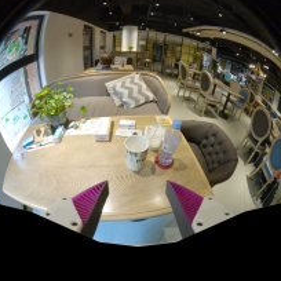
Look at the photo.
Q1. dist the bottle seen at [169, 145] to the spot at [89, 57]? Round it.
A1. Around 4.6 m.

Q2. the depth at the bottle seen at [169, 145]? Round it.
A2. Around 0.4 m.

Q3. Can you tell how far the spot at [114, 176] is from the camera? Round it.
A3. Around 0.5 m.

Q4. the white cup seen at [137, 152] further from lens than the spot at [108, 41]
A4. No.

